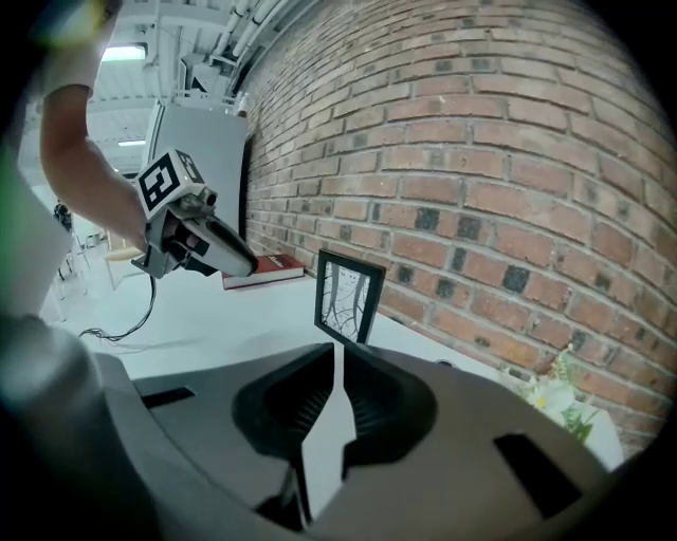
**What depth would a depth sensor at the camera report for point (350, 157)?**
36.4 cm

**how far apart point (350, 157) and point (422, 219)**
24.4 cm

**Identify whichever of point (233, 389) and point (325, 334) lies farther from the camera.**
point (325, 334)

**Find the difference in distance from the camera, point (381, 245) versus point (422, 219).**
7.0 cm

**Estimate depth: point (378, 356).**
8.1 cm

